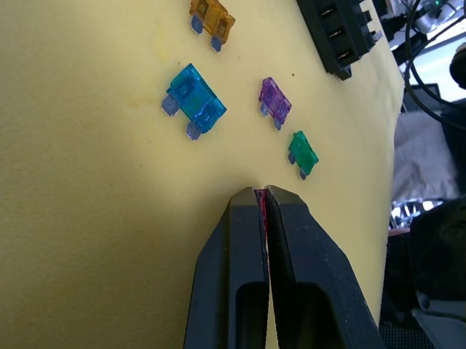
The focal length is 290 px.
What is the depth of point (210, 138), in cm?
9.8
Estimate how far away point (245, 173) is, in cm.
10.8
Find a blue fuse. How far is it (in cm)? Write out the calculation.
Location: (190, 94)
Endpoints: (172, 81), (213, 125)
Apparent span = sqrt((213 - 172)^2 + (125 - 81)^2) = 60 px
Actual span ≈ 1.9 cm
Depth = focal length * actual span / apparent span = 290 * 1.9 / 60 = 9.2 cm
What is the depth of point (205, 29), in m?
0.109
